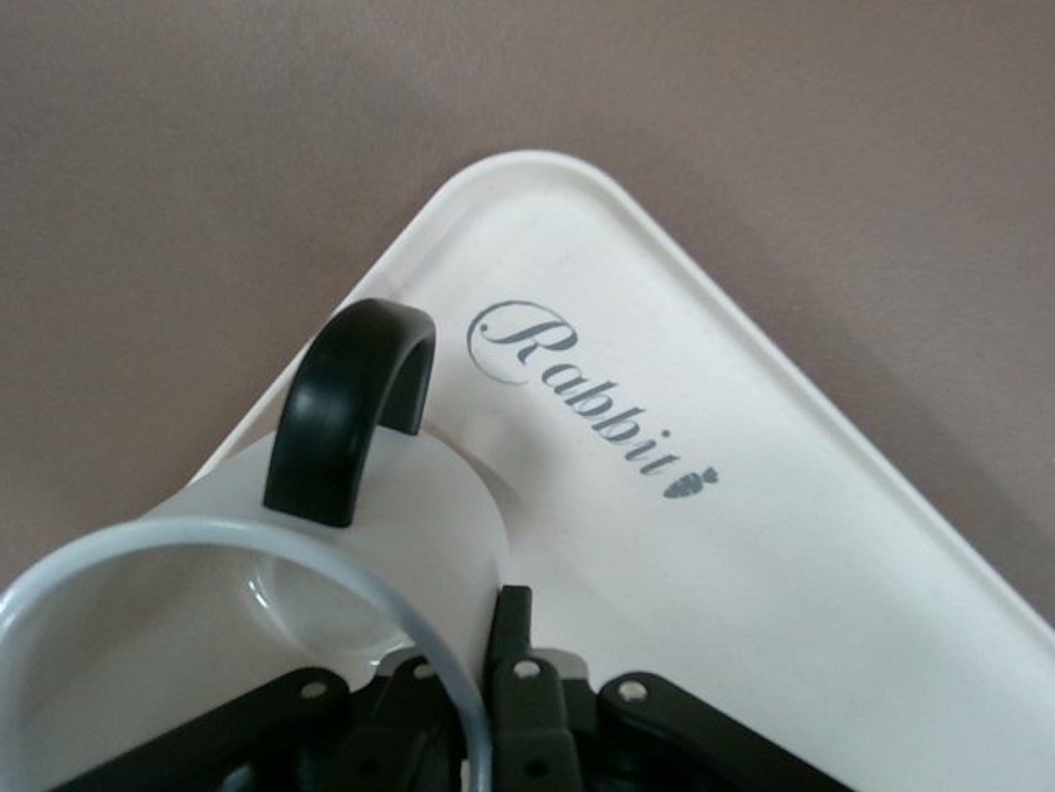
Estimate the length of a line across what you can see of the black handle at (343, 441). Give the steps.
Actual size ≈ 4.1 cm
Opposite edges: (321, 521), (384, 301)
Apparent size = √((384 − 321)² + (521 − 301)²) = 229 px
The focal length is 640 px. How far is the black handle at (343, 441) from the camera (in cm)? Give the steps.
Depth = focal length × actual size / apparent size = 640 × 4.1 / 229 = 11.5 cm
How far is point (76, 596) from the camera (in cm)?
12.0
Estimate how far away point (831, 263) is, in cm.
18.3
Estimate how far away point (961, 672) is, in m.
0.21
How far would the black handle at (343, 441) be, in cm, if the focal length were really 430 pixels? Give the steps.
Depth = focal length × actual size / apparent size = 430 × 4.1 / 229 = 7.7 cm
